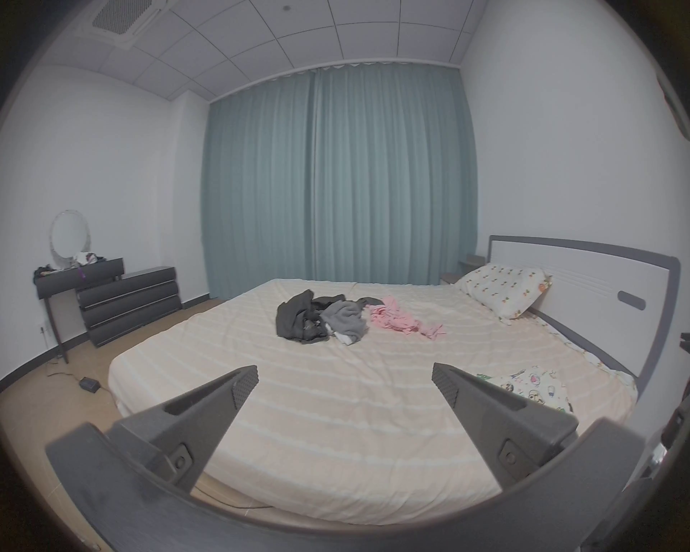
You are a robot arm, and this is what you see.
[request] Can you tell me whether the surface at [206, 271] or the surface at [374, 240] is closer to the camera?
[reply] Pretty sure it's the surface at [374, 240].
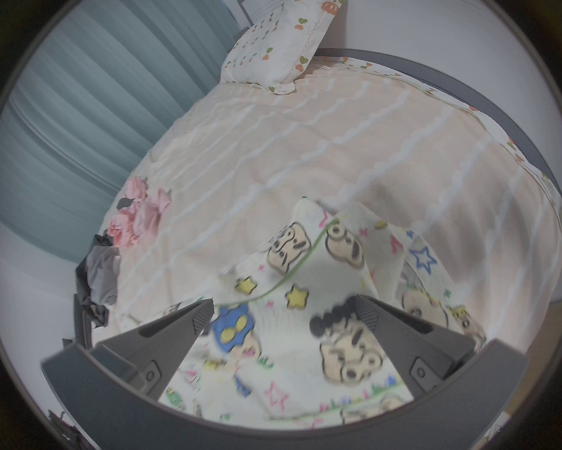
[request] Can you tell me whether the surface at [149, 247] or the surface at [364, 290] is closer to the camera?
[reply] Pretty sure it's the surface at [364, 290].
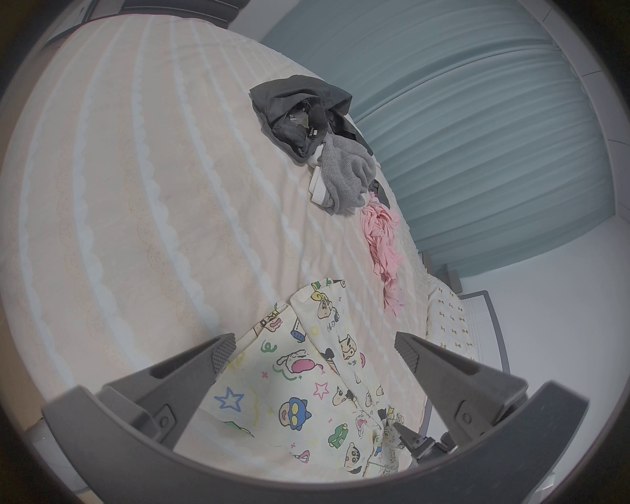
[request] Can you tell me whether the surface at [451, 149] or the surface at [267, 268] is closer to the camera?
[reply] Pretty sure it's the surface at [267, 268].
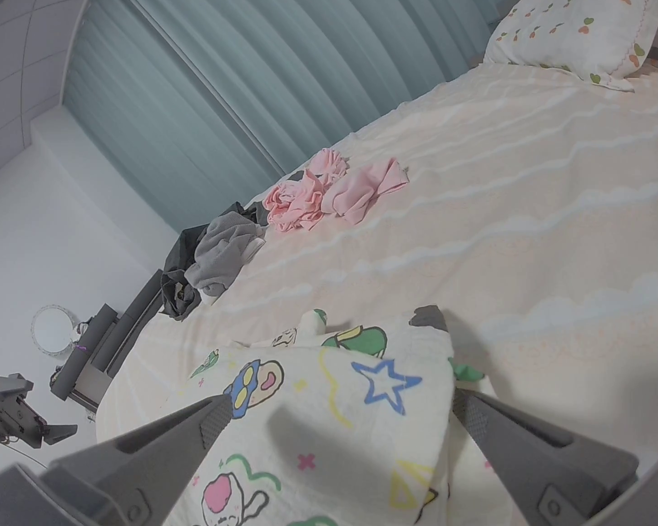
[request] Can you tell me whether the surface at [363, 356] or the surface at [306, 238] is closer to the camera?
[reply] Pretty sure it's the surface at [363, 356].
